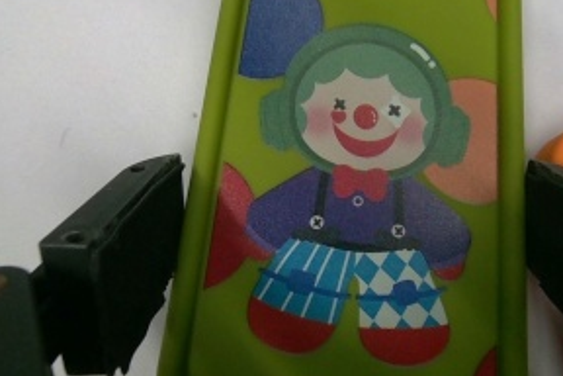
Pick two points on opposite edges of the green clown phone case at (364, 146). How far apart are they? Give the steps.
Actual size ≈ 6.6 cm
Endpoints: (198, 146), (520, 146)
Size in pixels = 520 − 198 = 322 px
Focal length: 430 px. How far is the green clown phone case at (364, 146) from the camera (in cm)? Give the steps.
Depth = focal length × actual size ÷ size in pixels = 430 × 6.6 ÷ 322 = 8.8 cm
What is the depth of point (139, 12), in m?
0.121
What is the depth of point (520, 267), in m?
0.081
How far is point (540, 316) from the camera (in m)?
0.099
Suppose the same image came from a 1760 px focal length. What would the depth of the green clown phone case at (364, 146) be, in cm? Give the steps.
Depth = focal length × actual size ÷ size in pixels = 1760 × 6.6 ÷ 322 = 36.1 cm
